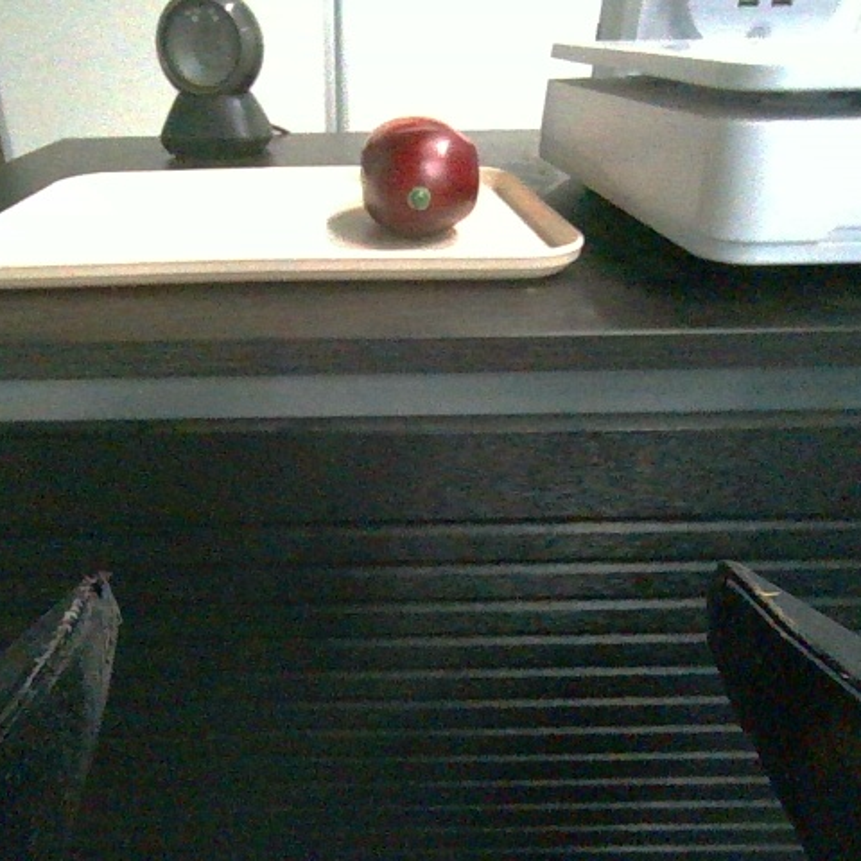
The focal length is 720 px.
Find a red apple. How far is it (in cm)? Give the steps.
Position in the image: (418, 176)
Edge pixels: (420, 117), (420, 239)
Apparent size = 239 - 117 = 122 px
True size: about 5.8 cm
Distance from the camera = focal length * true size / apparent size = 720 * 5.8 / 122 = 34.2 cm
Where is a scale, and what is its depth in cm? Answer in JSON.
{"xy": [730, 160], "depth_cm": 27.6}
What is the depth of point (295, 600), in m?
0.326
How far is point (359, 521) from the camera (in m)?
0.320
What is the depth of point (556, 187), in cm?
49.8
